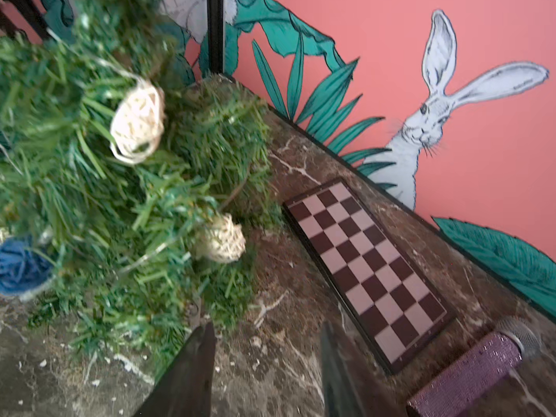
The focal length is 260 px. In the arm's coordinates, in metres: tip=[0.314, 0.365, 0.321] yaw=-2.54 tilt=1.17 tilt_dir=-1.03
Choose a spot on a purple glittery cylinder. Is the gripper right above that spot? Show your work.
Purple glittery cylinder: pixel (488, 361)
Spot straight below the gripper: (227, 402)
Error right in the image: about 0.351 m
Error up in the image: about 0.044 m
Image right, in the arm's axes = (cos(yaw), sin(yaw)) = (cos(-2.54), sin(-2.54)) = (-0.824, -0.566)
Image up, in the arm's axes = (-sin(yaw), cos(yaw)) = (0.566, -0.824)
Move = error right * image right + error up * image up = 0.351 * (-0.824, -0.566) + 0.044 * (0.566, -0.824) = (-0.264, -0.235) m
Goal = tip + move = (0.314, 0.365) + (-0.264, -0.235) = (0.050, 0.130) m
Distance to move = sqrt((-0.264)^2 + (-0.235)^2) = 0.353 m
Lined up (within 0.02 m)? 0.353 >= 0.02, so no
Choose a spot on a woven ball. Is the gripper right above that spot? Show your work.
Woven ball: pixel (136, 129)
Spot straight below the gripper: (227, 402)
Error right in the image: about -0.063 m
Error up in the image: about 0.072 m
Image right, in the arm's axes = (cos(yaw), sin(yaw)) = (cos(-2.54), sin(-2.54)) = (-0.824, -0.566)
Image up, in the arm's axes = (-sin(yaw), cos(yaw)) = (0.566, -0.824)
Move = error right * image right + error up * image up = -0.063 * (-0.824, -0.566) + 0.072 * (0.566, -0.824) = (0.093, -0.024) m
Goal = tip + move = (0.314, 0.365) + (0.093, -0.024) = (0.407, 0.341) m
Distance to move = sqrt(0.093^2 + (-0.024)^2) = 0.096 m
Lined up (within 0.02 m)? 0.096 >= 0.02, so no
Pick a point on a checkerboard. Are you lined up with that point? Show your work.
Checkerboard: pixel (400, 312)
Spot straight below the gripper: (227, 402)
Error right in the image: about 0.245 m
Error up in the image: about 0.100 m
Image right, in the arm's axes = (cos(yaw), sin(yaw)) = (cos(-2.54), sin(-2.54)) = (-0.824, -0.566)
Image up, in the arm's axes = (-sin(yaw), cos(yaw)) = (0.566, -0.824)
Move = error right * image right + error up * image up = 0.245 * (-0.824, -0.566) + 0.100 * (0.566, -0.824) = (-0.145, -0.221) m
Goal = tip + move = (0.314, 0.365) + (-0.145, -0.221) = (0.169, 0.144) m
Distance to move = sqrt((-0.145)^2 + (-0.221)^2) = 0.264 m
Lined up (within 0.02 m)? 0.264 >= 0.02, so no
